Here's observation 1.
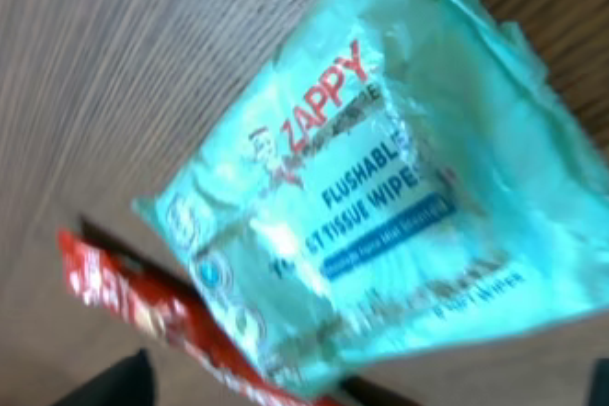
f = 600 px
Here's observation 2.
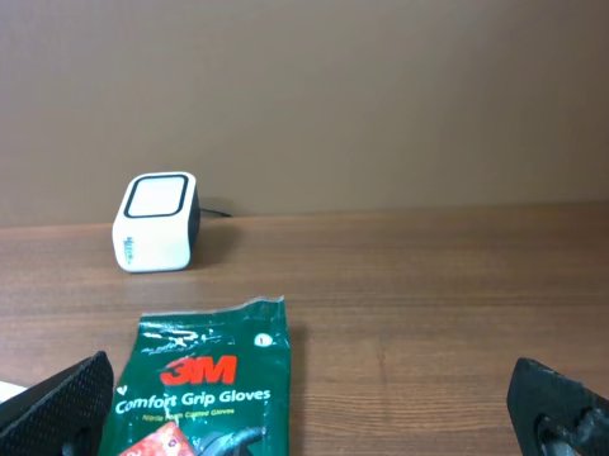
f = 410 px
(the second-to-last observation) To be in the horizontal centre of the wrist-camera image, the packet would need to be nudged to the left.
